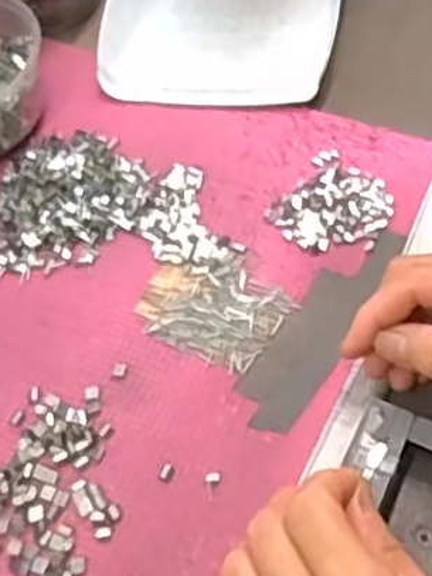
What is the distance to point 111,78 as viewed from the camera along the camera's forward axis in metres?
0.546

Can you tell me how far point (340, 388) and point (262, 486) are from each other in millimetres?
58

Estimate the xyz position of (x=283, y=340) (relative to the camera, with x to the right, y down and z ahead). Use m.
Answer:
(0.034, 0.025, 0.441)

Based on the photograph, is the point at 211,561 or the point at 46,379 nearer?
the point at 211,561

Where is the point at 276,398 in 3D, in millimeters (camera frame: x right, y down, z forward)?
(29, 51, 426)

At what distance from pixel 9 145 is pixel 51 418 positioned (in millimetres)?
178

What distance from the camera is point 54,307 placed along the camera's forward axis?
0.479m

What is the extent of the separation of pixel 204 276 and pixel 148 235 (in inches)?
1.74

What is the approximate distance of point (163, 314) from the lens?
46.2 cm

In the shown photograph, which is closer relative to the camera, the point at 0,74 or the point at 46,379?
the point at 46,379

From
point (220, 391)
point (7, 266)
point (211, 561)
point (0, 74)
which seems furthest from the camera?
point (0, 74)

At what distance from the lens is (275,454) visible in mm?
412

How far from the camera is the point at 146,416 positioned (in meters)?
0.437

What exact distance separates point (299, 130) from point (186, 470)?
0.668 feet

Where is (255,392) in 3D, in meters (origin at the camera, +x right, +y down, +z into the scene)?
(0.019, 0.049, 0.430)

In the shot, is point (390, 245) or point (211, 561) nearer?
point (211, 561)

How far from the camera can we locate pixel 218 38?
1.849 ft

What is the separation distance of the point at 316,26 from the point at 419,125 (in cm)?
9.9

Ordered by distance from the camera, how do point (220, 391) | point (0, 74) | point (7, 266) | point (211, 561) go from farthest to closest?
point (0, 74) > point (7, 266) > point (220, 391) > point (211, 561)

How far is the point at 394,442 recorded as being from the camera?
15.08 inches

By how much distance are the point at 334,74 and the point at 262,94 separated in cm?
4.5

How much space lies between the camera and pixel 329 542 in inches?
12.70

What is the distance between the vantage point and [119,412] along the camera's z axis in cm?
44.0
